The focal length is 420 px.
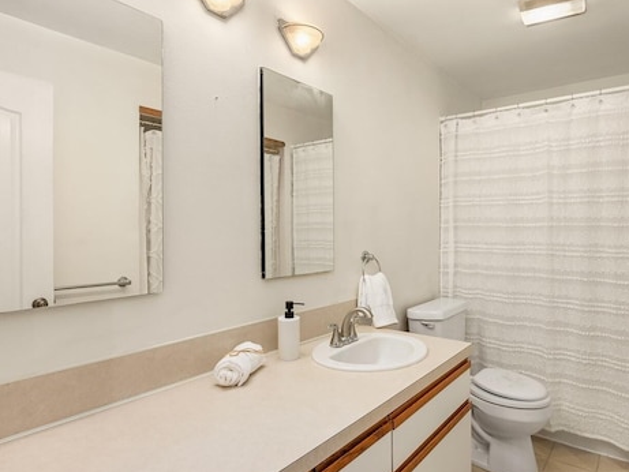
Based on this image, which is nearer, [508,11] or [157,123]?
[157,123]

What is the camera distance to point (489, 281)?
2.57 metres

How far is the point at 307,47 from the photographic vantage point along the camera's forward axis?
1.72 meters

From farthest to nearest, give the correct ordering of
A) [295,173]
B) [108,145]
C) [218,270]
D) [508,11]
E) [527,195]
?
[527,195], [508,11], [295,173], [218,270], [108,145]

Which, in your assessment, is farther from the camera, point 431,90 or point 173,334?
point 431,90

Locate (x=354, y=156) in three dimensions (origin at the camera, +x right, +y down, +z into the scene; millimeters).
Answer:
(200, -393, 2037)

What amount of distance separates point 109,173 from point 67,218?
16 cm

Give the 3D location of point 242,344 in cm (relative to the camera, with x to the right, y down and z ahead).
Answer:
(-24, 37, 142)

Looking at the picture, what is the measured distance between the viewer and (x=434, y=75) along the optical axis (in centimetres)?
274

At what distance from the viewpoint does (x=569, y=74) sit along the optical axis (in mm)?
2851

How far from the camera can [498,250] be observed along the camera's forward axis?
99.8 inches

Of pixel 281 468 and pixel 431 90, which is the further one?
pixel 431 90

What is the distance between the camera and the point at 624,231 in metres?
2.10

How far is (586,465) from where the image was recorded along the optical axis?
2.16m

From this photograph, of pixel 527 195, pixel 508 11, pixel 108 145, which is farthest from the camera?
pixel 527 195

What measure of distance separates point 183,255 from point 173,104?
467 mm

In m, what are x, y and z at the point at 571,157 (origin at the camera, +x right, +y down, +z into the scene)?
(1.48, -0.45, 2.27)

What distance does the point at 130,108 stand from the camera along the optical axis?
120cm

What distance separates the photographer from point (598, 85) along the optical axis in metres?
2.96

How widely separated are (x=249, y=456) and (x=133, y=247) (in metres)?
0.66

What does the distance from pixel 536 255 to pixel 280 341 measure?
174cm

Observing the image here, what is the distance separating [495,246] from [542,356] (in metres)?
0.71

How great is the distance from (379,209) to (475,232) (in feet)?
2.70
